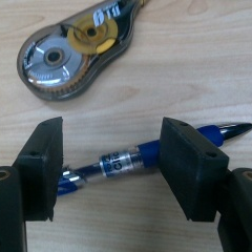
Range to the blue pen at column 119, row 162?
4.4 inches from the camera.
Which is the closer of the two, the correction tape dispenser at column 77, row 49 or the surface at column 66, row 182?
Going with the surface at column 66, row 182.
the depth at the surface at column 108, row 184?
Around 4.7 inches.
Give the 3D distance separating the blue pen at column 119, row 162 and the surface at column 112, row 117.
1.2 inches or so.
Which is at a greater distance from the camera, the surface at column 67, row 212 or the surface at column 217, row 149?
The surface at column 67, row 212 is farther.
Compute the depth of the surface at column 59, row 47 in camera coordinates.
It's roughly 5.2 inches from the lens.
